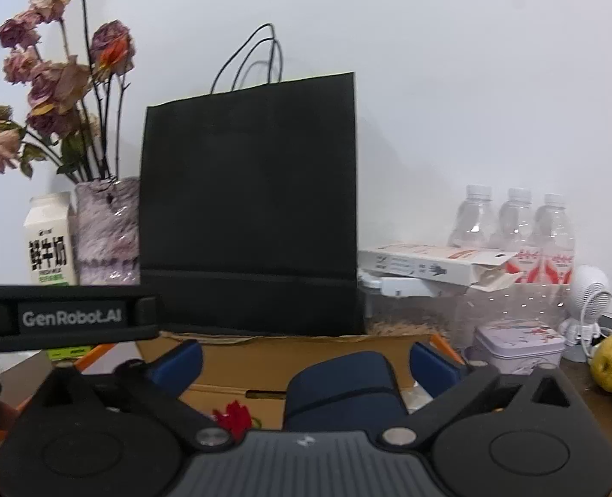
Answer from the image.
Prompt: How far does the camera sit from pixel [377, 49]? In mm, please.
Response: 369 millimetres

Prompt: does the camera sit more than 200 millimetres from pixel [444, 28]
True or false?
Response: true

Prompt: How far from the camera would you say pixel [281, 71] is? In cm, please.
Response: 39.4 centimetres

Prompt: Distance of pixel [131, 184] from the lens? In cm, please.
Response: 34.2 centimetres

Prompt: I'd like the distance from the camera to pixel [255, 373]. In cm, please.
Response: 30.2 centimetres

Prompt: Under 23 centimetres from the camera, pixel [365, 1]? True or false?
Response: false

